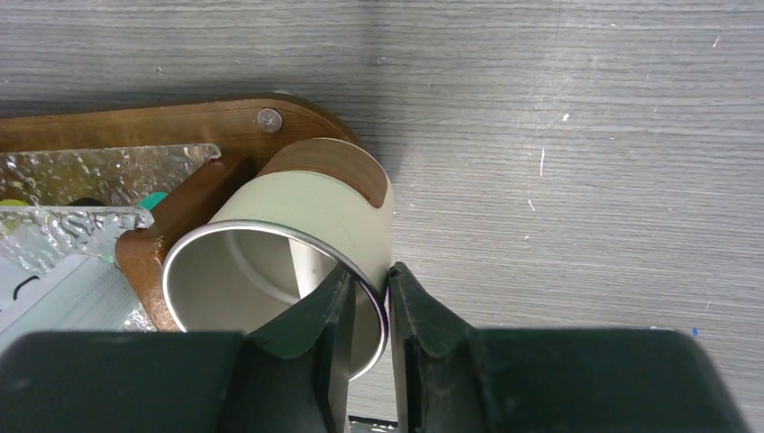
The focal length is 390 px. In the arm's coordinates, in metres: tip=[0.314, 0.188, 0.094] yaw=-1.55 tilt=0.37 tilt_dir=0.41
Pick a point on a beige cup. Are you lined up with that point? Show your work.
Beige cup: pixel (304, 221)
Where the gripper would land: (392, 179)
Error right in the image ≈ -0.017 m
Error up in the image ≈ 0.030 m (measured in the arm's xy plane; from this camera angle, the point appears below the landing spot)
Image right, in the arm's axes = (cos(yaw), sin(yaw)) = (cos(-1.55), sin(-1.55)) = (0.021, -1.000)
Image up, in the arm's axes = (-sin(yaw), cos(yaw)) = (1.000, 0.021)
Move = error right * image right + error up * image up = -0.017 * (0.021, -1.000) + 0.030 * (1.000, 0.021) = (0.030, 0.018) m
Target = tip + move = (0.314, 0.188) + (0.030, 0.018) = (0.344, 0.206) m
Length of the move = sqrt(0.030^2 + 0.018^2) = 0.035 m
Lined up (within 0.02 m)? 0.035 >= 0.02, so no
